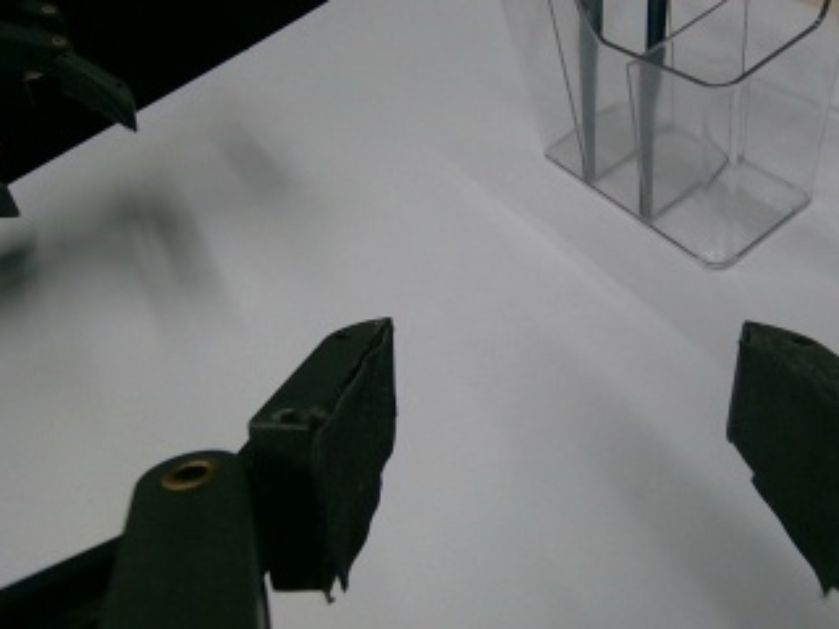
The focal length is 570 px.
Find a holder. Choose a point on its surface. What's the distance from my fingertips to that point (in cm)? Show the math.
Where the fingertips would meet: pixel (553, 347), depth ≈ 11.2 cm
Holder: pixel (688, 145), depth ≈ 19.9 cm
Ahead = object depth - fingertip depth = 19.9 - 11.2 = 8.7 cm
Right of the fingertips ≈ 5.4 cm
Down from the fingertips ≈ -6.6 cm
Distance = sqrt(ahead^2 + right^2 + down^2) = sqrt(8.7^2 + 5.4^2 + (-6.6)^2) = 12.2 cm
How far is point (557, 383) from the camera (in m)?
0.225
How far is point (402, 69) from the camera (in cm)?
41.7
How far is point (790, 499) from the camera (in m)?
0.082
